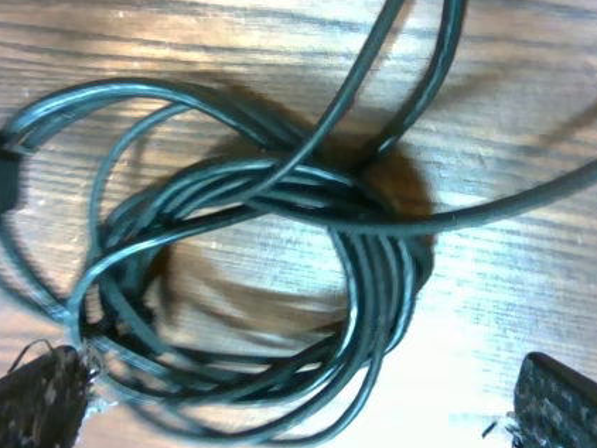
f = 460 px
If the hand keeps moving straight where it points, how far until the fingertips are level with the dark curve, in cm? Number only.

4.8

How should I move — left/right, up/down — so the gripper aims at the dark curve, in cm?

left 0.6 and up 2.3

